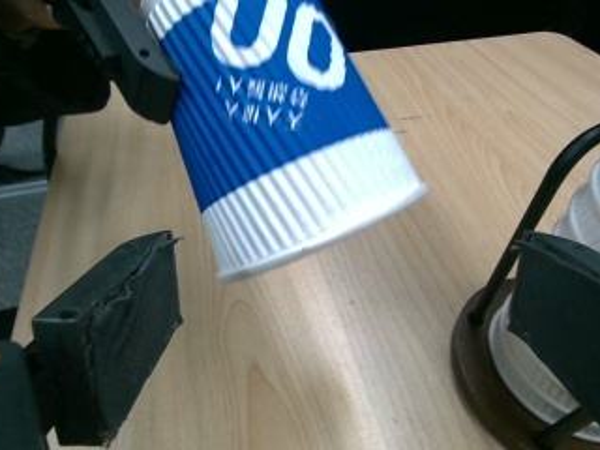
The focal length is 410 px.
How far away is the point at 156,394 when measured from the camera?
8.17 inches

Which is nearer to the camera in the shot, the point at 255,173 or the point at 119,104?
the point at 255,173

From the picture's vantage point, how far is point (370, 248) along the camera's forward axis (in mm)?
275

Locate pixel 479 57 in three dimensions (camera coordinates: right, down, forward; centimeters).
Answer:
(21.4, -20.1, 48.0)

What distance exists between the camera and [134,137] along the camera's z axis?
0.369m

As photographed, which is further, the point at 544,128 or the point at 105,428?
the point at 544,128

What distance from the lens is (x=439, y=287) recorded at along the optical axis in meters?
0.252

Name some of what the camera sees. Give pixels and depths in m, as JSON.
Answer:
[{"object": "cup", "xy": [287, 139], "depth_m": 0.111}]

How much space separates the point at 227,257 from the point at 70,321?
0.065 metres

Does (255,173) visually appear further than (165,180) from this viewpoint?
No

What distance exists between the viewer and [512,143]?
358mm

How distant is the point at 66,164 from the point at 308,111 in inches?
11.92

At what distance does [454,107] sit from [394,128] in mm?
76

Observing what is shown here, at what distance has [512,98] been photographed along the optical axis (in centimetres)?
41.1

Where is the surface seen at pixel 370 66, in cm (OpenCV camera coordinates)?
(8.1, -18.1, 46.3)

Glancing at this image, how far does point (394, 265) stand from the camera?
0.265m

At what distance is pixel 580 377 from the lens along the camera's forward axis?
6.7 cm

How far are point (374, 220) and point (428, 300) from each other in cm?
15.5
